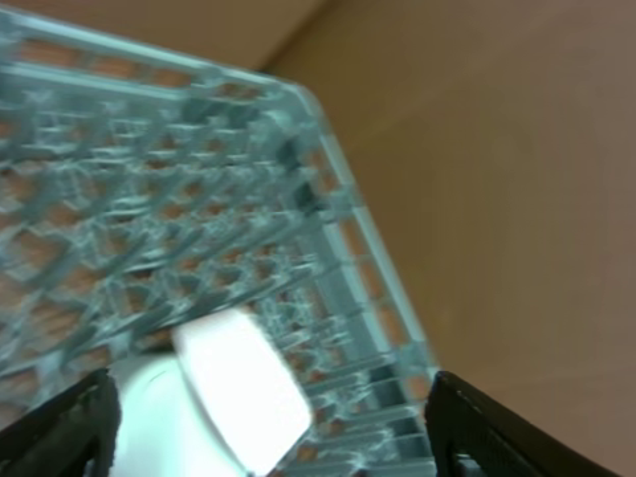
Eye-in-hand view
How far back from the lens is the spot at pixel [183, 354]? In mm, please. 258 millimetres.
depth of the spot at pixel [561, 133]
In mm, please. 496 millimetres.
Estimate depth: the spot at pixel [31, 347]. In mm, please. 270 millimetres.
